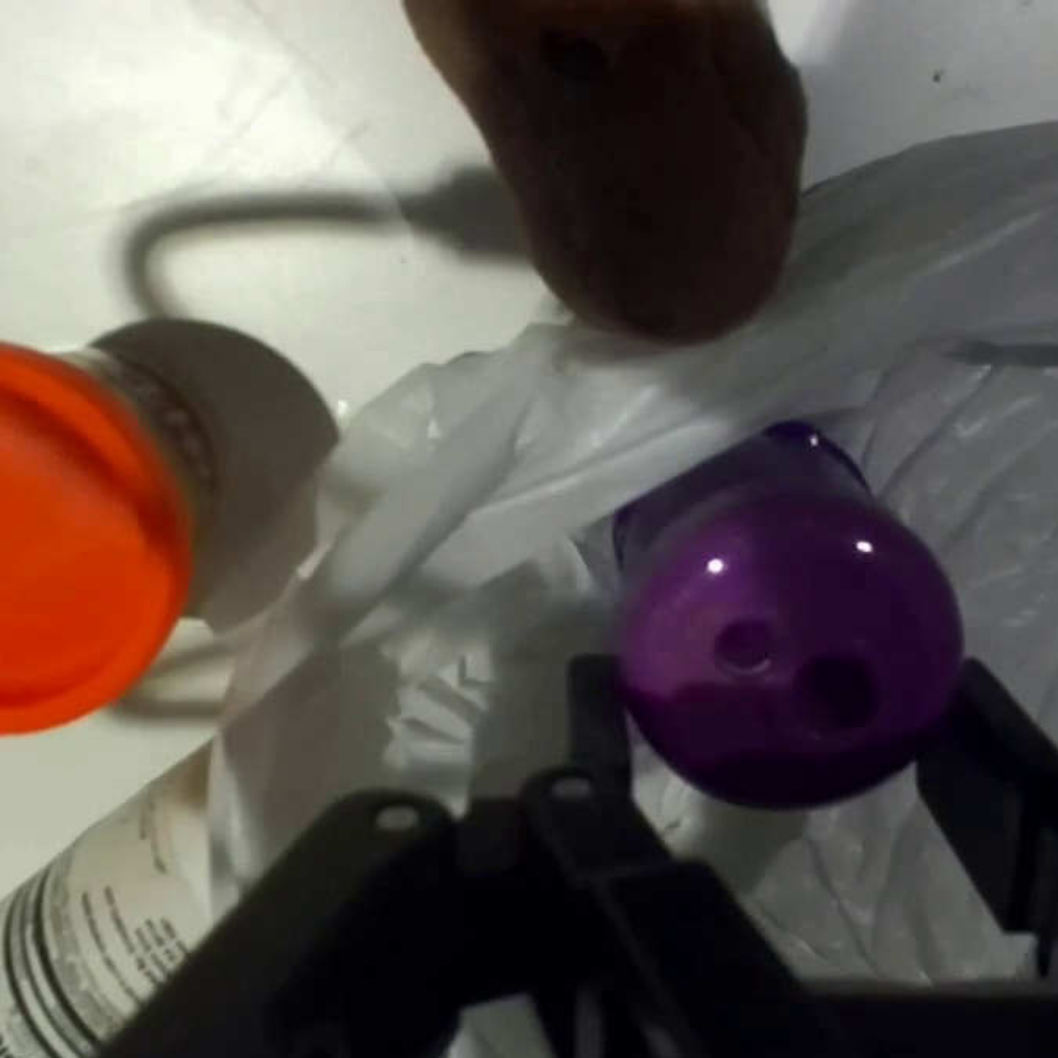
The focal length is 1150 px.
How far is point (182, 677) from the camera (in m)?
0.212
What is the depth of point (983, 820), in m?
0.147
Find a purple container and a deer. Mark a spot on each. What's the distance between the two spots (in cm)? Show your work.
Purple container: pixel (792, 610), depth ≈ 14.6 cm
Deer: pixel (641, 174), depth ≈ 13.9 cm
Gap in the image plane ≈ 5.7 cm
Depth gap = 14.6 − 13.9 = 0.7 cm
Straight-line distance = √(gap in the image plane² + depth gap²) = √(5.7² + 0.7²) = 5.7 cm
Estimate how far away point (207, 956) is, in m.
0.097
